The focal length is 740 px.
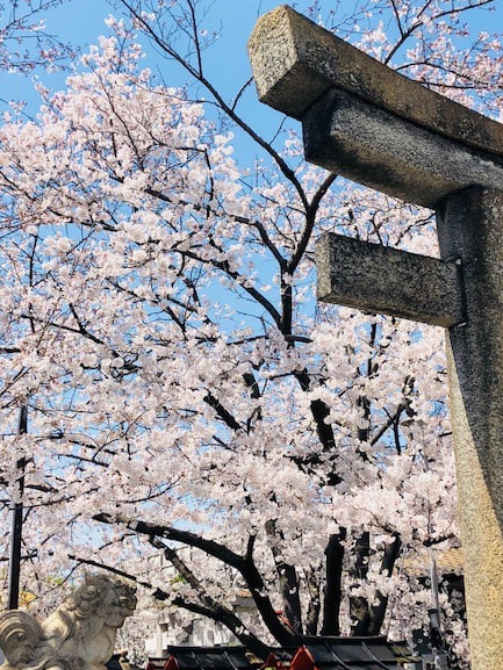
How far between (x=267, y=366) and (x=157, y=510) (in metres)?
2.43

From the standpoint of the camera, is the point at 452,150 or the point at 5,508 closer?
the point at 452,150

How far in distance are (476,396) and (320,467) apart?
23.0 ft

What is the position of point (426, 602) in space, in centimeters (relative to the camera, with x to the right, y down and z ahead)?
(368, 561, 1559)

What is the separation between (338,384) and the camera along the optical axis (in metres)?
9.55

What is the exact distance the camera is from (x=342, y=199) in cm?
1213

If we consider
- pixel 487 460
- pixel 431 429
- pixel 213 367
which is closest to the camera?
pixel 487 460

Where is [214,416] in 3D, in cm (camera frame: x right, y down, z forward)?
(-48, 104, 953)

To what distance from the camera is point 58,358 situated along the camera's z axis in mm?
9657

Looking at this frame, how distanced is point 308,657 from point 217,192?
18.7ft

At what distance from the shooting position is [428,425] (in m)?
10.9

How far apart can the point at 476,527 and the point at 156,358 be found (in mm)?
6967

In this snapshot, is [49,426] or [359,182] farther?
[49,426]

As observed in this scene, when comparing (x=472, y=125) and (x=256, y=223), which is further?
(x=256, y=223)

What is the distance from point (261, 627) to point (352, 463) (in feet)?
29.3

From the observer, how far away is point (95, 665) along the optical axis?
20.3ft

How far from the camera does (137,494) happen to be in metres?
9.48

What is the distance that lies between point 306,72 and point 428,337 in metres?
7.54

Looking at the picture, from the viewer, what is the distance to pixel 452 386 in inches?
138

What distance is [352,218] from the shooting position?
11949 mm

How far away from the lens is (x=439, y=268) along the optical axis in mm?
3583

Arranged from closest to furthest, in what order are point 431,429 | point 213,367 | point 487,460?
point 487,460 < point 213,367 < point 431,429

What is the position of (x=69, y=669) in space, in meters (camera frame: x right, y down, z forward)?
(-1.49, 2.74, 6.08)
